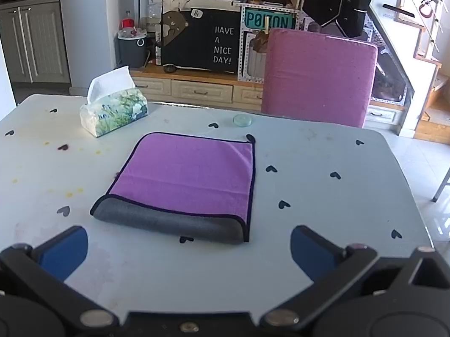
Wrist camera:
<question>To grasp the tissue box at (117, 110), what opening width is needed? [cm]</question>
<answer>9.3 centimeters</answer>
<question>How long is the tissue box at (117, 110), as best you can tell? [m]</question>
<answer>0.191 meters</answer>
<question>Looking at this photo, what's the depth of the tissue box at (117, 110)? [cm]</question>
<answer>82.0 centimeters</answer>
